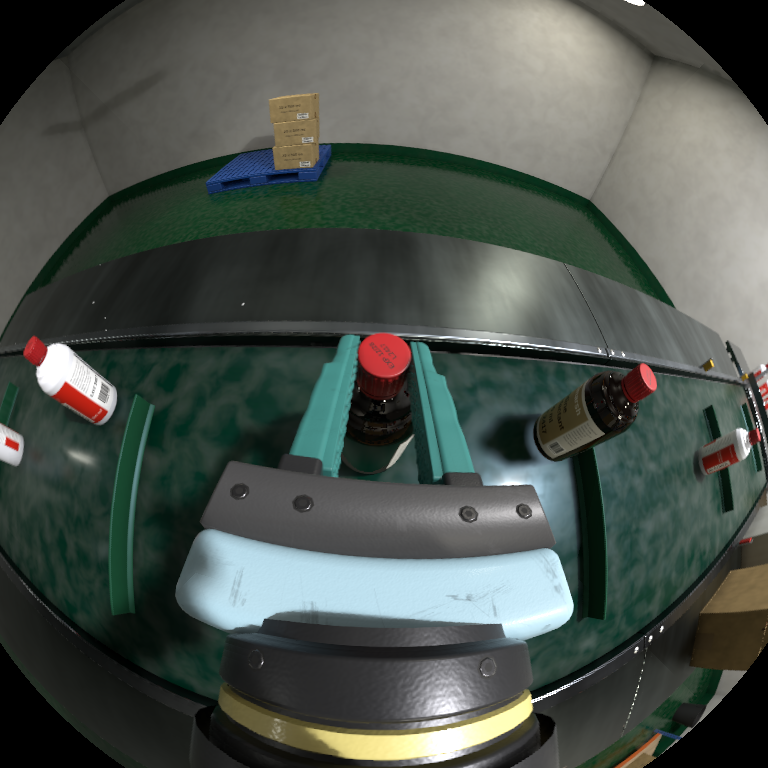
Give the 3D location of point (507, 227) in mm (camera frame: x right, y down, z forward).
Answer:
(1078, -1366, 2007)

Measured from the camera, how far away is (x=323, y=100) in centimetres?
199.5

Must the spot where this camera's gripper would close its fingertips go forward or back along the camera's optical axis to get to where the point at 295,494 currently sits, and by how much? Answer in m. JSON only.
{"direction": "back", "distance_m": 0.111}

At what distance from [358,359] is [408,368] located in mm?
27

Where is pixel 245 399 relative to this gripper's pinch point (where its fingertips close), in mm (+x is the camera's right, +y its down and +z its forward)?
(-174, 39, 155)

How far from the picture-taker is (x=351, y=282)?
1.375ft

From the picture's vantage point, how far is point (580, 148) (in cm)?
216.3

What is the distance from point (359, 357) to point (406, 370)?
0.085ft

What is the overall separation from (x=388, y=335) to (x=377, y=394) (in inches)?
1.35

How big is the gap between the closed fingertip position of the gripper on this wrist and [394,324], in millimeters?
215

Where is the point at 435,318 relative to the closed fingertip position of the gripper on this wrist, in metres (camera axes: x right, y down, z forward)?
(0.076, -0.077, 0.231)

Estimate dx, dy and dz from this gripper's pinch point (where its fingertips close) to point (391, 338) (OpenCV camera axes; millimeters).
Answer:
(4, -6, -13)

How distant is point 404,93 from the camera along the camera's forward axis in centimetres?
195.2

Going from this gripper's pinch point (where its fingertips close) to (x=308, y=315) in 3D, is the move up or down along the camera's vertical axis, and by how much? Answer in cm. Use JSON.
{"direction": "up", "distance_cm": 7.8}

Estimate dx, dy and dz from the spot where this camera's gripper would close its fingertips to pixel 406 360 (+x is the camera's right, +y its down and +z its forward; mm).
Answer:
(12, 7, -19)

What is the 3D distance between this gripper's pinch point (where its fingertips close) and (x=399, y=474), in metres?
0.18

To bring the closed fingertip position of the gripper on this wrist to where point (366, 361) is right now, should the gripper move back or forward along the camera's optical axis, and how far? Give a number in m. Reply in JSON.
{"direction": "back", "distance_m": 0.022}

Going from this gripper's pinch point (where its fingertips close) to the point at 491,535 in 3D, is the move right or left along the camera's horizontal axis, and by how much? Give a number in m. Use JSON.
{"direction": "right", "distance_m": 0.024}

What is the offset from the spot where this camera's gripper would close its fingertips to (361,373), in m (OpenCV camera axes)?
(-0.012, 0.014, -0.019)

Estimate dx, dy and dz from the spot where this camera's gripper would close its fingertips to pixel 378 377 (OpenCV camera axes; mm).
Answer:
(-3, 16, -24)
